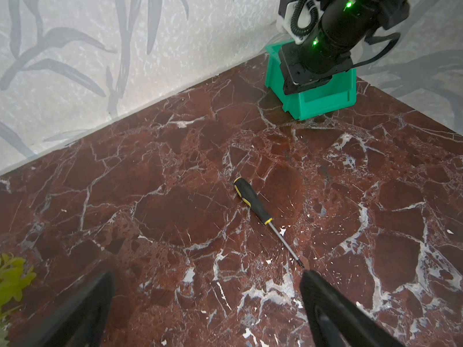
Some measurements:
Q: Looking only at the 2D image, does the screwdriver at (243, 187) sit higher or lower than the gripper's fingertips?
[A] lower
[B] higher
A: [B] higher
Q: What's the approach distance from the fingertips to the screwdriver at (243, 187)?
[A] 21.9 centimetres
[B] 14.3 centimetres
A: [A] 21.9 centimetres
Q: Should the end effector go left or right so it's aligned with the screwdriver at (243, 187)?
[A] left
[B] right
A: [B] right
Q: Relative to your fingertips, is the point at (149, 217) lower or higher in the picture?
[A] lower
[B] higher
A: [B] higher
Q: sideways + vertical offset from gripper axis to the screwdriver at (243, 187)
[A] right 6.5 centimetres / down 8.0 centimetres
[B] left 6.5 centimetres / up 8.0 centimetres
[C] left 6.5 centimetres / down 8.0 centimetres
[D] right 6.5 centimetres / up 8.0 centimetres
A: [A] right 6.5 centimetres / down 8.0 centimetres
